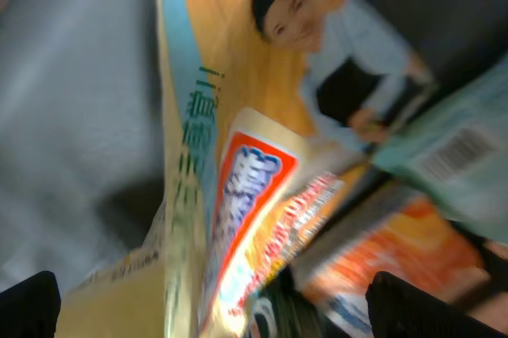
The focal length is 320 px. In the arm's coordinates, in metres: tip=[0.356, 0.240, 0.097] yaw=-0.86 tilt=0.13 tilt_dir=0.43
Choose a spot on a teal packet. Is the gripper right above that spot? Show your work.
Teal packet: at (471, 148)
Where the gripper would land: (203, 197)
Error right in the picture ~ 0.111 m
Error up in the picture ~ 0.034 m
Picture right, in the arm's axes = (cos(yaw), sin(yaw)) = (cos(-0.86), sin(-0.86)) = (0.652, -0.758)
Picture up, in the arm's axes = (-sin(yaw), cos(yaw)) = (0.758, 0.652)
Move = error right * picture right + error up * picture up = 0.111 * (0.652, -0.758) + 0.034 * (0.758, 0.652) = (0.098, -0.062) m
Goal = tip + move = (0.356, 0.240) + (0.098, -0.062) = (0.454, 0.178) m
Distance to move = sqrt(0.098**2 + (-0.062)**2) = 0.116 m
Lined up (within 0.02 m)? 0.116 >= 0.02, so no
